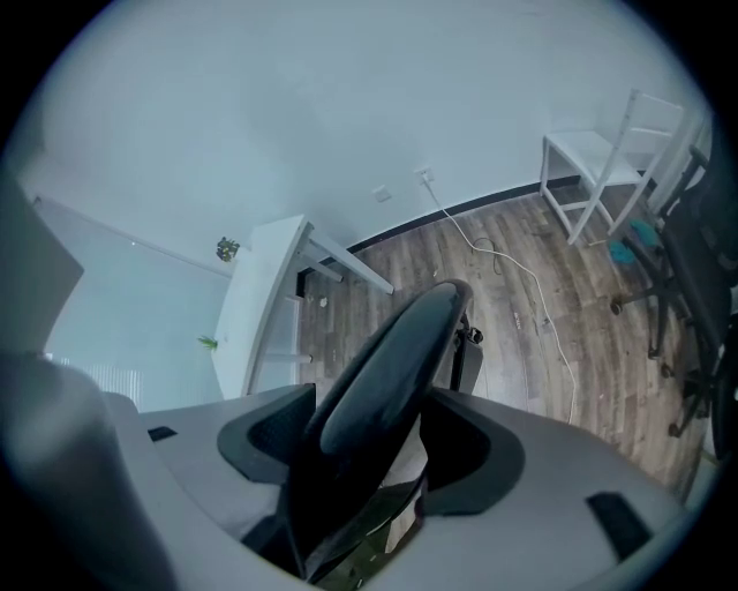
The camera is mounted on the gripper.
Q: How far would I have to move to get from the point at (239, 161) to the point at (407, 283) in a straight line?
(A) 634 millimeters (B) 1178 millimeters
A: B
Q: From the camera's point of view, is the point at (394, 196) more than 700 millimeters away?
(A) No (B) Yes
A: B
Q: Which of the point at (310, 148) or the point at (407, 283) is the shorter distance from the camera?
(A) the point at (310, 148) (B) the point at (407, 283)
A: A
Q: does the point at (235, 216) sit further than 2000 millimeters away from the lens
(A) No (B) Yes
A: A
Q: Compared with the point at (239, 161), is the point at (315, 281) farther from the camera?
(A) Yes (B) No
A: A
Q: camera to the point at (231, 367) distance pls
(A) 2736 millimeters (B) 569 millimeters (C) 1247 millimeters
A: B
